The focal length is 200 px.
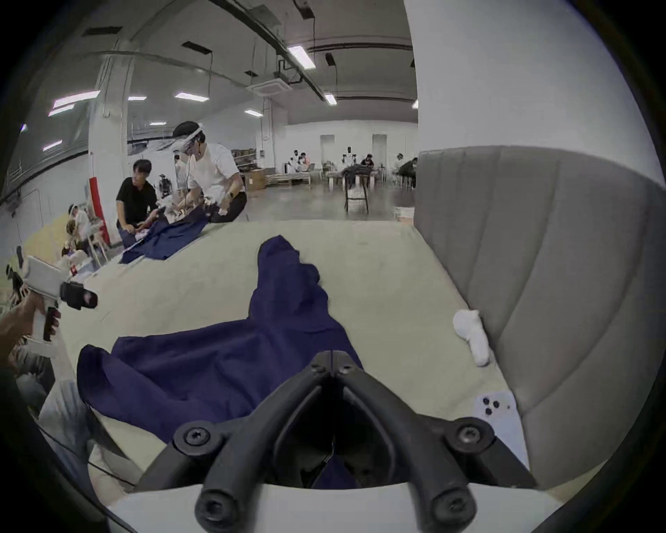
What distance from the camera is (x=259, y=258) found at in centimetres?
61.1

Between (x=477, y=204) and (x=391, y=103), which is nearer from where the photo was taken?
(x=477, y=204)

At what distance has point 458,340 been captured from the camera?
0.330 meters

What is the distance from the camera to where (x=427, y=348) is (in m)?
0.326

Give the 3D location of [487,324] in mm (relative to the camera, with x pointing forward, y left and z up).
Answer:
(318, -320, -120)

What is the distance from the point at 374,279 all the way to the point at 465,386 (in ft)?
1.172

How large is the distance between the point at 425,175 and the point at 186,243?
119.7cm

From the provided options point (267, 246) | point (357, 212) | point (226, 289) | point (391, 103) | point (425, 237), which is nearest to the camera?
point (226, 289)

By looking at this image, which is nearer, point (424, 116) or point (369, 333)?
point (369, 333)

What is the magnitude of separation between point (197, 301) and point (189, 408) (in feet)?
1.048

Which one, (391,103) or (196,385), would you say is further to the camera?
(391,103)

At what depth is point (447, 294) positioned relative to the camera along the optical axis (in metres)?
0.462

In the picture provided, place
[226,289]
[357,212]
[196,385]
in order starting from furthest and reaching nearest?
[357,212], [226,289], [196,385]

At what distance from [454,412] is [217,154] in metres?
1.761

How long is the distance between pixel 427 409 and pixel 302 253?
59.1 centimetres

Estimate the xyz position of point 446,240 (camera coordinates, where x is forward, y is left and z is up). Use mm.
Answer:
(555, -357, 82)

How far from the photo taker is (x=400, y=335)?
360 mm

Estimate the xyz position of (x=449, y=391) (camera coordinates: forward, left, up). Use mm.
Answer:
(241, -187, -202)

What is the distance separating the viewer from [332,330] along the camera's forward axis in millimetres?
366

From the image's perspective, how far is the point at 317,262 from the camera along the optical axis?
625 mm

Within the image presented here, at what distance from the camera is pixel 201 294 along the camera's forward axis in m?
0.481

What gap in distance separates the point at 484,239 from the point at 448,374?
0.288m

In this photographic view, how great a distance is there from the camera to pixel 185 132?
87.3cm
